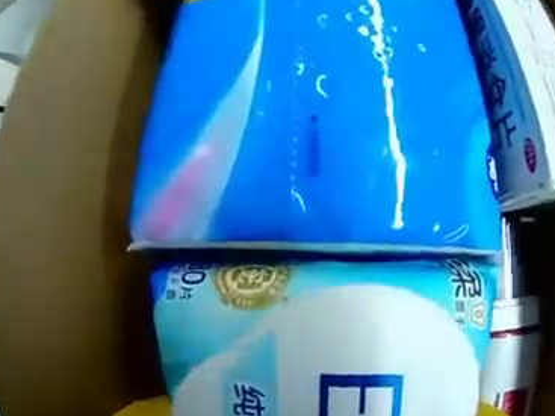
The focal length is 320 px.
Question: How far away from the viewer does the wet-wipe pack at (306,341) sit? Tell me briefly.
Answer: The wet-wipe pack at (306,341) sits about 6.0 centimeters away.

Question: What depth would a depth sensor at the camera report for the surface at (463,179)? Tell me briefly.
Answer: 6.6 centimeters, roughly.

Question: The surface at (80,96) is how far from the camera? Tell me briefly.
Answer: Around 7.1 centimeters.

